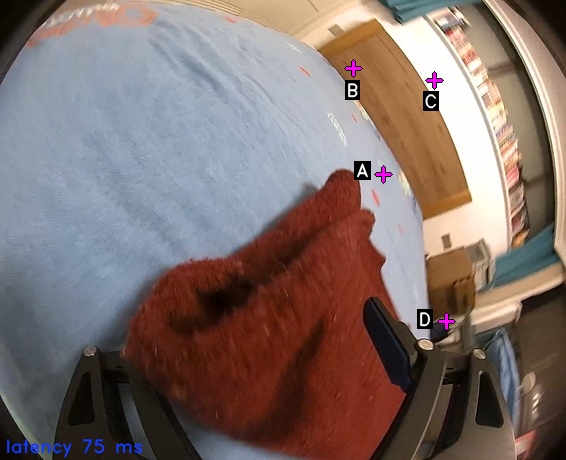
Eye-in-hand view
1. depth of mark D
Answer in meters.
Around 1.38m
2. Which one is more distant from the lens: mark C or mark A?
Mark C
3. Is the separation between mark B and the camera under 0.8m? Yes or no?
No
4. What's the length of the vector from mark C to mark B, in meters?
Around 0.60m
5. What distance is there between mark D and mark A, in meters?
Around 1.49m
